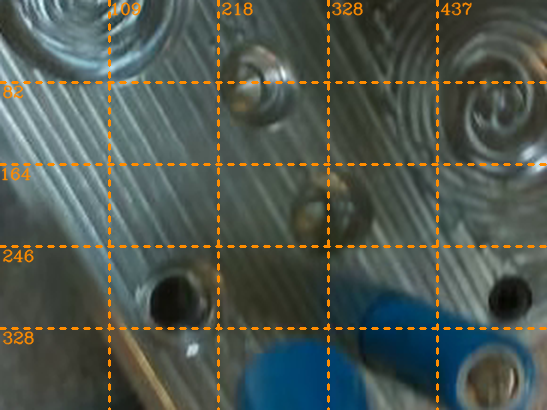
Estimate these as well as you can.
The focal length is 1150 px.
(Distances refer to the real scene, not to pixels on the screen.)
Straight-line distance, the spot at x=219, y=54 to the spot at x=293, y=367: 10.9 centimeters.
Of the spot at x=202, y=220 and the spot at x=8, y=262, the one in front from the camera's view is the spot at x=202, y=220.
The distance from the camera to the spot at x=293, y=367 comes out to 13.9 centimeters.
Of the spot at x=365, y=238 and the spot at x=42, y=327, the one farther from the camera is the spot at x=42, y=327.
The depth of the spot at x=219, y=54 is 23.5 centimeters.
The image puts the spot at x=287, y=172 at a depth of 23.9 centimeters.
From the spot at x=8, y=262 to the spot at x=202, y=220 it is 7.0 centimeters.
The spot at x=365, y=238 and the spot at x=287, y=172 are 2.2 centimeters apart.
